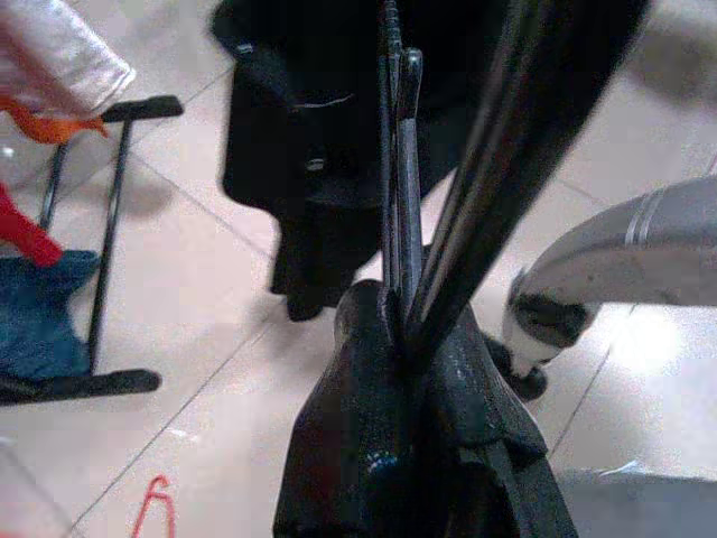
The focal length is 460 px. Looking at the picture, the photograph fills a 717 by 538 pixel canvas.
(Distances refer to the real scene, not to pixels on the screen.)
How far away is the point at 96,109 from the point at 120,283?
1.280ft

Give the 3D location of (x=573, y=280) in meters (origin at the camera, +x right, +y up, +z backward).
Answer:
(0.236, -0.014, -0.509)

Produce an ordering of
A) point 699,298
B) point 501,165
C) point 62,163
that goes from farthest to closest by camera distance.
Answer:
point 62,163, point 699,298, point 501,165

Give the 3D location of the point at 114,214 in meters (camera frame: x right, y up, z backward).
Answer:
(-0.548, 0.118, -1.007)

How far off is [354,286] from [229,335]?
84.9 centimetres

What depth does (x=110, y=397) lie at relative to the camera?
33.21 inches

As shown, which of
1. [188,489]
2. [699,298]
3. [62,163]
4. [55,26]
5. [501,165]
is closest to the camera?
[501,165]

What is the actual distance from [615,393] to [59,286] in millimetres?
1093

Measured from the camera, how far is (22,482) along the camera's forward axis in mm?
789

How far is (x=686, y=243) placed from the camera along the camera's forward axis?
1.218ft

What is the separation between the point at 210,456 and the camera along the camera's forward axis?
803 millimetres

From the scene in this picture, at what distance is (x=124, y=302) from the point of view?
0.91 m

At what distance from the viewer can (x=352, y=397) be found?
6.4cm

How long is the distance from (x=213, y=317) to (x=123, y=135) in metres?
0.55

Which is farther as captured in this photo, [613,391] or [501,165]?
[613,391]

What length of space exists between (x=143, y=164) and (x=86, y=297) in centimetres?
33.7

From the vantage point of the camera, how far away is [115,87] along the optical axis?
0.65 metres

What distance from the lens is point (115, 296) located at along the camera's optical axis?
36.13 inches

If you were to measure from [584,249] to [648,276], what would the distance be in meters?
0.07

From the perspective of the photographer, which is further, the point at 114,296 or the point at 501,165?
the point at 114,296

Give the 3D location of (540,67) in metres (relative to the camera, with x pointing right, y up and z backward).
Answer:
(0.021, 0.024, -0.054)

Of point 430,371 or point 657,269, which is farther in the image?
point 657,269

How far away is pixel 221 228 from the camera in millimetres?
986
